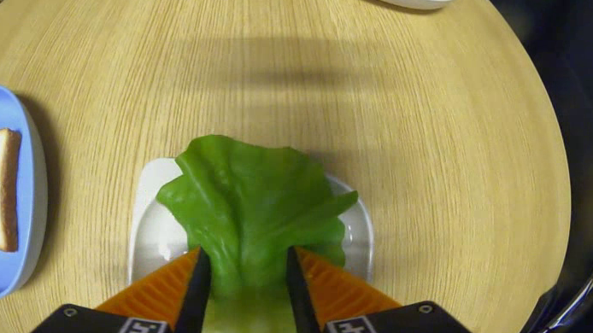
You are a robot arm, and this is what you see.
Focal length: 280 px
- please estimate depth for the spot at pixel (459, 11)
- ~0.249 metres
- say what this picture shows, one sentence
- A gripper's view of a lettuce leaf on a white plate on a wooden table, with bread in a blue dish off to the left.
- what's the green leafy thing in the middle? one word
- Lettuce
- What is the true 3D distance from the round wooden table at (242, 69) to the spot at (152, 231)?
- ~0.143 metres
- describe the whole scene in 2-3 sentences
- A gripper with orange and black fingers is over a green lettuce leaf on a white plate, all on a light wooden table with a rounded edge. A blue dish with a slice of bread is partly visible at the left edge. Part of another white item shows at the top, and the area past the table on the right is dark.
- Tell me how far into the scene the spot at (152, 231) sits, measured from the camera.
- ~0.146 metres
